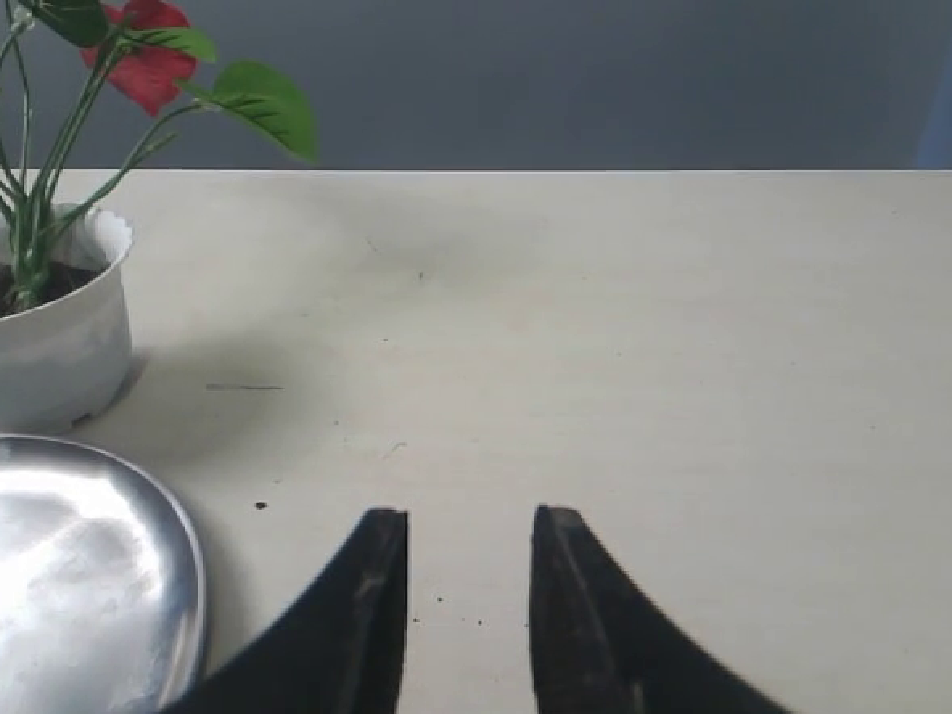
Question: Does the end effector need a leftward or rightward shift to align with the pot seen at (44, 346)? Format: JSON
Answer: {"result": "left"}

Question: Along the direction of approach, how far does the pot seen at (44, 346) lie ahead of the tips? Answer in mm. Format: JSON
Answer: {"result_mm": 248}

